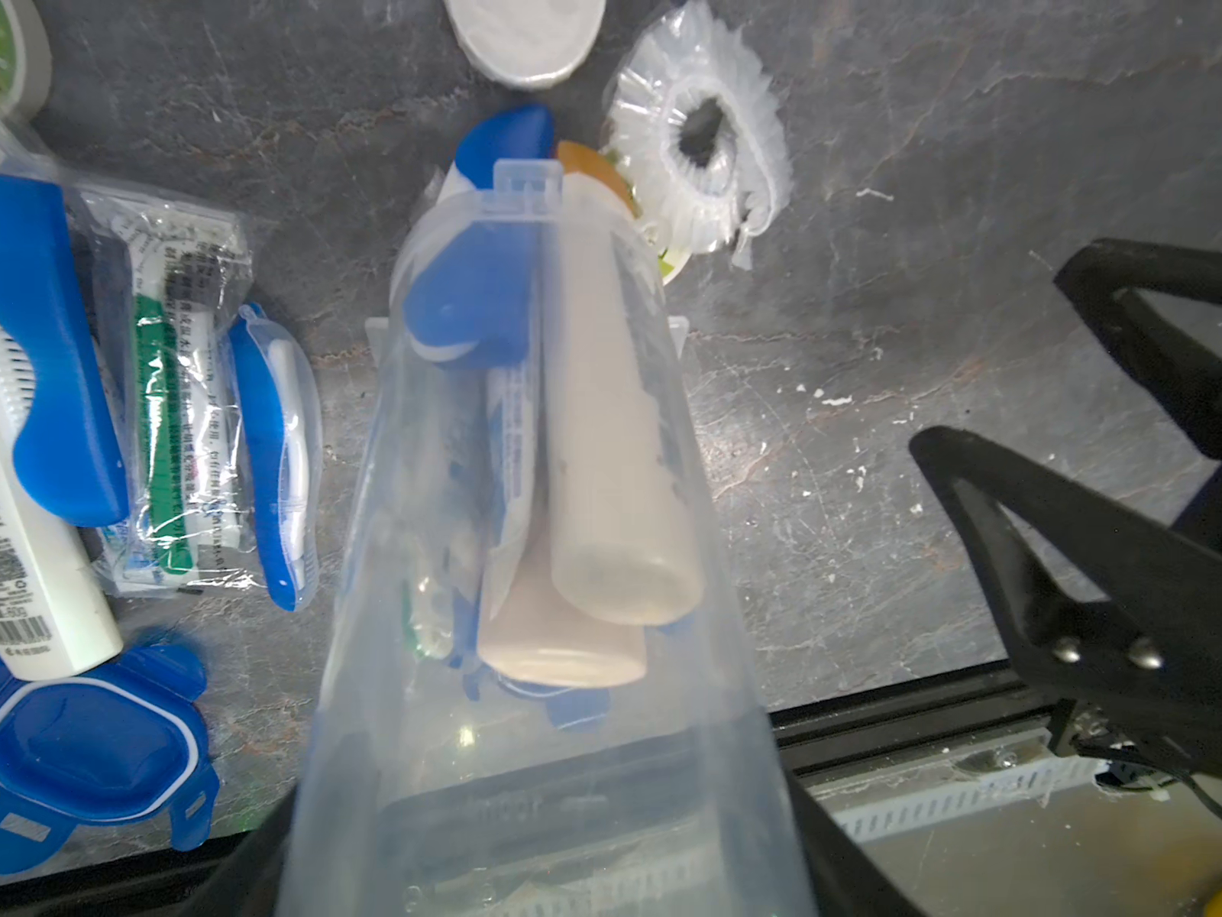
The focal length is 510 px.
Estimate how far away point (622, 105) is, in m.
0.146
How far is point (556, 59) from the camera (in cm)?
14.8
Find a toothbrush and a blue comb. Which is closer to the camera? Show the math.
Toothbrush: at (280, 454), depth ≈ 17.8 cm
Blue comb: at (37, 350), depth ≈ 14.3 cm
Compare the depths: 14.3 < 17.8
Closer to the camera: blue comb
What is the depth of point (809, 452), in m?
0.227
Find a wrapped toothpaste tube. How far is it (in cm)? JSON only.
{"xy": [180, 445], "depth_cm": 16.3}
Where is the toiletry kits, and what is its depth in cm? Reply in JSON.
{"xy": [76, 445], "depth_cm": 15.6}
